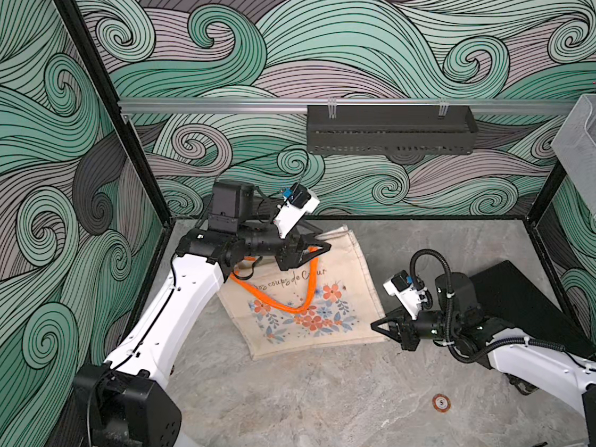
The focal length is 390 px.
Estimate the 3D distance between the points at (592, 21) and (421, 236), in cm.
64.6
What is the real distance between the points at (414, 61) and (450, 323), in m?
0.612
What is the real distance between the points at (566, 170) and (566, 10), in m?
0.347
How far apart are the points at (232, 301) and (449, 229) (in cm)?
71.5
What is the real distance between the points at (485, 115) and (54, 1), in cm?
100.3
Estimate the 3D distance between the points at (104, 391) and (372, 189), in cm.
92.4
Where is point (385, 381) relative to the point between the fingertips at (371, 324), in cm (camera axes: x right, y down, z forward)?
3.8, 14.6, 7.1
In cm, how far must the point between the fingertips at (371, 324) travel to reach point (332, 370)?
17.8
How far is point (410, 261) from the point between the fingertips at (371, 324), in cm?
19.2
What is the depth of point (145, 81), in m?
0.940
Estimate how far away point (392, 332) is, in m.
0.803
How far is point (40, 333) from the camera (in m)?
0.747
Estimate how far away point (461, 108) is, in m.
0.955
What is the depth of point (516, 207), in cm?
126.8
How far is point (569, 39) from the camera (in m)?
0.864
